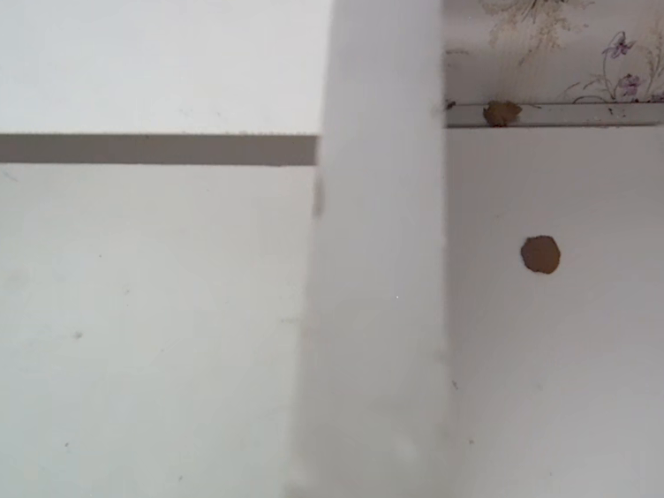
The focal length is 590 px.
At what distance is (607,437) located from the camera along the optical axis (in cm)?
38.4

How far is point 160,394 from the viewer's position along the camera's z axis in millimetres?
142

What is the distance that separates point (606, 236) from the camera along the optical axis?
44.6 cm

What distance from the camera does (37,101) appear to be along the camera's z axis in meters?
0.14

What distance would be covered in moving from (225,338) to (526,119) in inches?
17.72

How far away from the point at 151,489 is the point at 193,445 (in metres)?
0.01

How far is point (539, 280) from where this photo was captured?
17.17 inches

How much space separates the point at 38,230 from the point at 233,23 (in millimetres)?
83

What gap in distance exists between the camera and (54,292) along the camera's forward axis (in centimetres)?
15.8

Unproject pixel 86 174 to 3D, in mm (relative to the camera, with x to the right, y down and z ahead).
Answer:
(-65, -19, 165)

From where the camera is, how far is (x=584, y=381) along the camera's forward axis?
401 mm

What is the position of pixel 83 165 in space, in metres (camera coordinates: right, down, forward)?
(-0.067, -0.021, 0.165)

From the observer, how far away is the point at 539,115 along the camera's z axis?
528mm

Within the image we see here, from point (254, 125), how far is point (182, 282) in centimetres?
4.2

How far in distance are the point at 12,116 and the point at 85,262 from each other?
0.04 metres

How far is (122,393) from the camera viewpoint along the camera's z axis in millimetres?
143

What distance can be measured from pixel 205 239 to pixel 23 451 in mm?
61

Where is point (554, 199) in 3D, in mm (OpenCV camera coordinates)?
(179, -37, 464)
